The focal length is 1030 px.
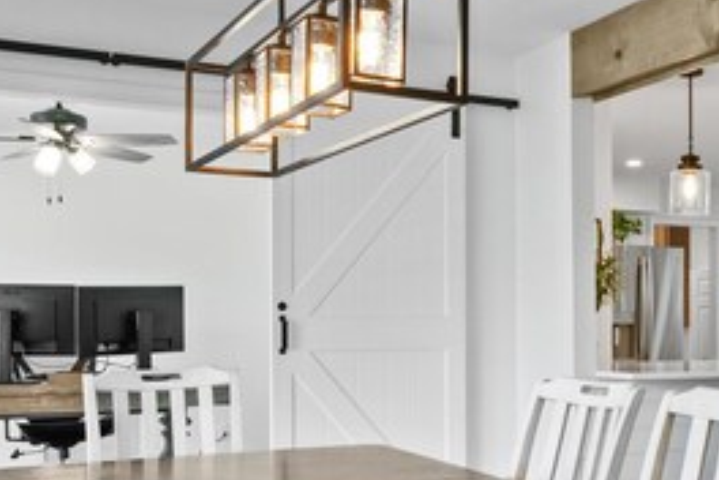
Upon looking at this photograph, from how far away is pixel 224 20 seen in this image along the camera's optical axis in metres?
4.56

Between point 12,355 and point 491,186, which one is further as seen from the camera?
point 12,355

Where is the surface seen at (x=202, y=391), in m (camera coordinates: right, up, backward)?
(-0.46, -0.46, -3.21)

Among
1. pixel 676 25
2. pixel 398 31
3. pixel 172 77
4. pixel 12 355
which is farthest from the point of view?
pixel 12 355

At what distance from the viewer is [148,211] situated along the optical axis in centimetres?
791

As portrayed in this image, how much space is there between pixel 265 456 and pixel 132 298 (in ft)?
10.9

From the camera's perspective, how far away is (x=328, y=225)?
4658 millimetres

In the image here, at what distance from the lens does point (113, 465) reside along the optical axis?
279 cm

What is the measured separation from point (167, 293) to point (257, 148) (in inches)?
152

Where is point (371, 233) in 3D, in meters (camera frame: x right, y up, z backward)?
(0.07, 0.03, -4.72)

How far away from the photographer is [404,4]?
5.99 ft

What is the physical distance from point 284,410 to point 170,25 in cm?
168

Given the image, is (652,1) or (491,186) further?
(491,186)

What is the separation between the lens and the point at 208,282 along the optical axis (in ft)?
26.1

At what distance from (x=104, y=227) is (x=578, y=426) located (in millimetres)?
5880

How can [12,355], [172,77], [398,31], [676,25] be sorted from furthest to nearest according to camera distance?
[12,355]
[172,77]
[676,25]
[398,31]

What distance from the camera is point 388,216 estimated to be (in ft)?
15.6

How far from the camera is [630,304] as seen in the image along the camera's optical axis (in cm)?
858

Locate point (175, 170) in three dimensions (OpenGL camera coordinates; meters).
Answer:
(-1.31, 0.50, -7.93)

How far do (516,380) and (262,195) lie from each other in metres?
3.36

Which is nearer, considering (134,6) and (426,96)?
(426,96)

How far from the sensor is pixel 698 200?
4833mm

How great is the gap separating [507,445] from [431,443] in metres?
0.42
